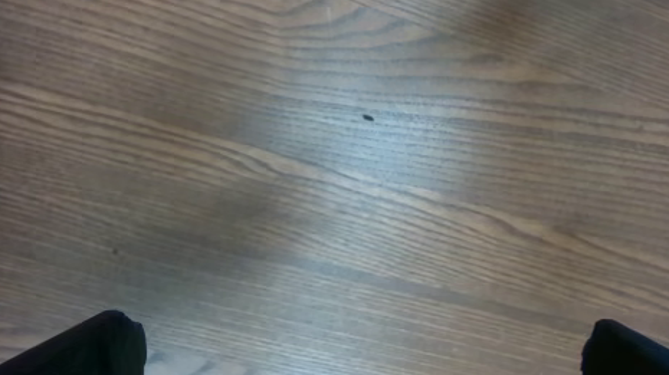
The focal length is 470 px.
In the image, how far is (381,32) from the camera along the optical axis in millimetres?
345

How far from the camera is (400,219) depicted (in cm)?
36.1

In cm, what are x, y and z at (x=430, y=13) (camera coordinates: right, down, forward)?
(7.3, -13.2, 34.7)

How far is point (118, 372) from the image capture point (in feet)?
0.307

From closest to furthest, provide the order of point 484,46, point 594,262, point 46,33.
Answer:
1. point 46,33
2. point 484,46
3. point 594,262

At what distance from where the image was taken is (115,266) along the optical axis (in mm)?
340

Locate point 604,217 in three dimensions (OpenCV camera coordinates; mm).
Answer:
(229, 26, 382)

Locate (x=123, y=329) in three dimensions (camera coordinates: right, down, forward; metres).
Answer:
(-0.042, 0.028, 0.096)

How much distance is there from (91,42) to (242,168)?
0.132m

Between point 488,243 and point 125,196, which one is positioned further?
point 488,243

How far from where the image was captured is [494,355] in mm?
383

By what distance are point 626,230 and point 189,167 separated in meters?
0.361

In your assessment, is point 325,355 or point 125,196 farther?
point 325,355

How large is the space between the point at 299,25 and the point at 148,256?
199mm

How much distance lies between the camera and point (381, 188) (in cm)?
35.7

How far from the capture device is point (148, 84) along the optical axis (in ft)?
1.082

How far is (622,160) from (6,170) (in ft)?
1.534

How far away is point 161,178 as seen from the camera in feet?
1.108

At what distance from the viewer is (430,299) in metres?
0.371

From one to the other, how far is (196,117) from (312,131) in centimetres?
8.3

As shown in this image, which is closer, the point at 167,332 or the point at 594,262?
the point at 167,332

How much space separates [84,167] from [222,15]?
0.143m

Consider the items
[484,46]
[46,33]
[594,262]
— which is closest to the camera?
[46,33]
